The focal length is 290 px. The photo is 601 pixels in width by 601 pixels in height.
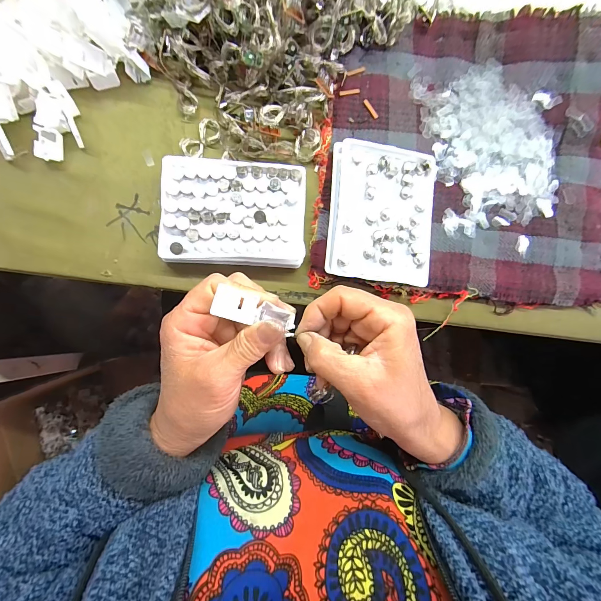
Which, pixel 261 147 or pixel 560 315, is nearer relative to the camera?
pixel 261 147

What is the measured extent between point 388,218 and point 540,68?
0.234 meters

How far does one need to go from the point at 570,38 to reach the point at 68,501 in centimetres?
60.1

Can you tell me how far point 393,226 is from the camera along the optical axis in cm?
27.9

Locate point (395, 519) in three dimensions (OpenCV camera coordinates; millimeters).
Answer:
(59, 137, 183)

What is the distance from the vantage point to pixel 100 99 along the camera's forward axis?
288 mm

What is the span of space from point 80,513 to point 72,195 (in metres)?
0.264

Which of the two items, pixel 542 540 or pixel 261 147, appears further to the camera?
pixel 261 147

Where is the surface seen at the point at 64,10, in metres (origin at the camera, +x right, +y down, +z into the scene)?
(-0.189, -0.232, 0.238)

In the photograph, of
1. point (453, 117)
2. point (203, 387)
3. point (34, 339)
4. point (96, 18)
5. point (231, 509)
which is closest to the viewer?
point (203, 387)

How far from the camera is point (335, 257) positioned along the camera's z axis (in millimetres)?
267

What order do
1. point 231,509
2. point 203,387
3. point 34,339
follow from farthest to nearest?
point 34,339, point 231,509, point 203,387

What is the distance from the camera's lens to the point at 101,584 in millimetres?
159

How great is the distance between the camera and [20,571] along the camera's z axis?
0.204 m

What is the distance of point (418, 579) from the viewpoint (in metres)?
0.154

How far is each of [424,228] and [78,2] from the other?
347mm

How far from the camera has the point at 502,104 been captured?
0.306m

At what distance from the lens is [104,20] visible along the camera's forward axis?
0.260 meters

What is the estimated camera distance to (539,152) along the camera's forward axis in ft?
1.004

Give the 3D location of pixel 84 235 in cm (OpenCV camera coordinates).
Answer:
(-20.1, -6.0, 27.5)

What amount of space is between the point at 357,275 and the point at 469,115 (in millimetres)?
210

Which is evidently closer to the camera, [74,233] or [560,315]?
[74,233]

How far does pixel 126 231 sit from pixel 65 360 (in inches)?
20.28
